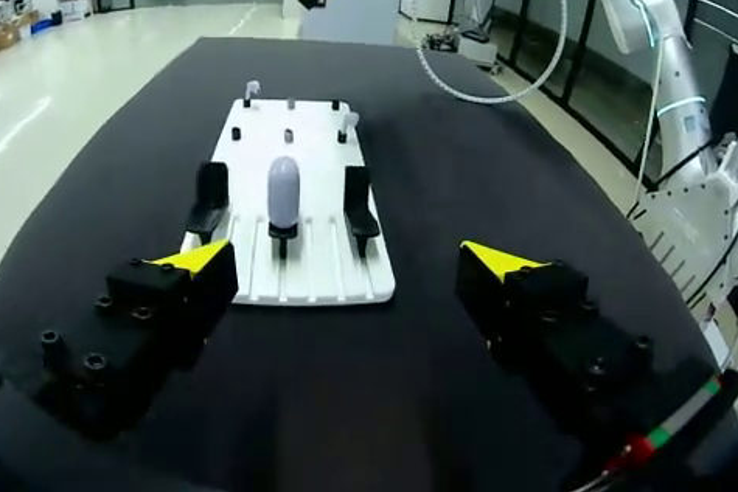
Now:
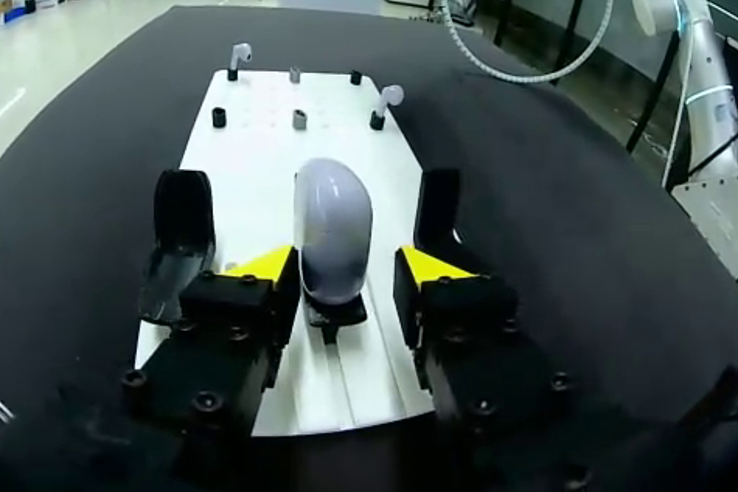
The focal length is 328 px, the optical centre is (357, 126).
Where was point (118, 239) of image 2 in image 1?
[170, 205]
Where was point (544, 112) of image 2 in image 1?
[497, 129]
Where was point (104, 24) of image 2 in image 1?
[130, 38]
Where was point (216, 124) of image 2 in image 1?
[234, 138]
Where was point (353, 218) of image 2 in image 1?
[286, 181]
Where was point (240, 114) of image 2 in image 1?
[250, 131]
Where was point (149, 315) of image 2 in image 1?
[190, 231]
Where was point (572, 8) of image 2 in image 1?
[583, 21]
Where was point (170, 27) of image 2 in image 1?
[196, 59]
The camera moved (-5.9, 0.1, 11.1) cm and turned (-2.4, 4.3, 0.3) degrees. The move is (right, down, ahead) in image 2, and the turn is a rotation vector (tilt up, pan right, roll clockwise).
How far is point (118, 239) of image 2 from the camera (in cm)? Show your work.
In image 1: (170, 205)
Lens distortion: too large to triangulate
Depth by eye ≈ 13.1 cm
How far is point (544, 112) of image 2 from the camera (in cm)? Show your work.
In image 1: (497, 129)
Lens distortion: too large to triangulate
Depth by eye ≈ 36.0 cm
